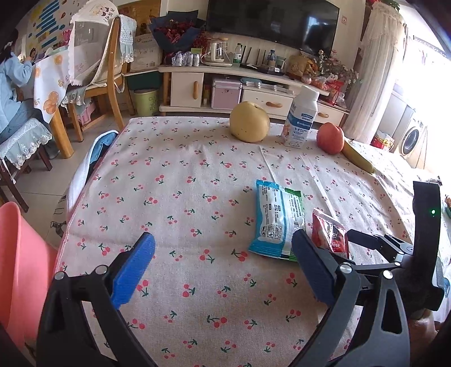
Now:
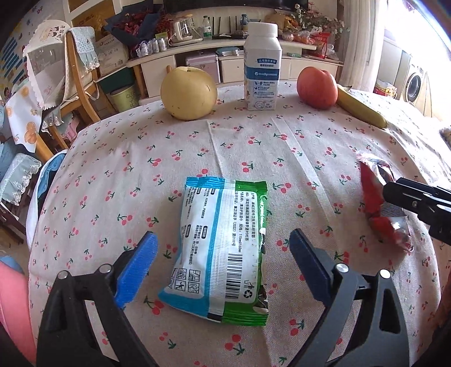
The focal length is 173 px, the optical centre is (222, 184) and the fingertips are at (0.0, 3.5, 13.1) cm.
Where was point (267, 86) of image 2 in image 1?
[301, 132]
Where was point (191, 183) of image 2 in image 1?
[260, 183]
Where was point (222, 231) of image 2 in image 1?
[287, 210]
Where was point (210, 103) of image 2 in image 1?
[265, 135]
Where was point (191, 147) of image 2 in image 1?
[251, 161]
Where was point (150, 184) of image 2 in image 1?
[227, 179]
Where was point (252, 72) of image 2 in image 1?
[295, 120]
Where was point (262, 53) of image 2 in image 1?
[305, 110]
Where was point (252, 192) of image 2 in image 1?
[295, 195]
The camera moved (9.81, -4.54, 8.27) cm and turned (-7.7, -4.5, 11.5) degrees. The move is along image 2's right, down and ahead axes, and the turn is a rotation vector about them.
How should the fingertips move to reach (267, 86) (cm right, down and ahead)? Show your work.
In image 1: (301, 132)
Lens distortion: too large to triangulate
Depth by eye ≈ 20.8 cm
Right of the camera ≈ 6.2 cm
Down from the camera ≈ -13.6 cm
Offset = (right, down, depth) - fingertips = (6.2, -13.6, 20.8) - (0.0, 3.5, 13.1) = (6.2, -17.1, 7.7) cm
Between the fingers? no
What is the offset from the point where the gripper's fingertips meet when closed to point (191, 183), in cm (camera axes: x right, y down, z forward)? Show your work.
In image 1: (260, 183)
Lens distortion: small
Without the rotation = (260, 183) rotated by (7.7, 4.5, -11.5) degrees = (272, 150)
Parallax in x = 272 - 191 = 81 px
Pixels from centre = 272 - 222 = 50 px
Depth = (focal length * move right - pixels from centre * move ahead) / parallax = (173 * 9.81 - 50 * 8.27) / 81 = (1697.13 - 413.5) / 81 = 1283.63 / 81 = 15.8 cm
Right of the camera = (x - centre x) * depth / focal length = (191 - 222) * 15.8 / 173 = -2.8 cm
Down from the camera = (y - centre y) * depth / focal length = (183 - 184) * 15.8 / 173 = -0.1 cm
Offset = (right, down, depth) - fingertips = (-2.8, -0.1, 15.8) - (0.0, 3.5, 13.1) = (-2.8, -3.6, 2.7) cm
Between the fingers? no
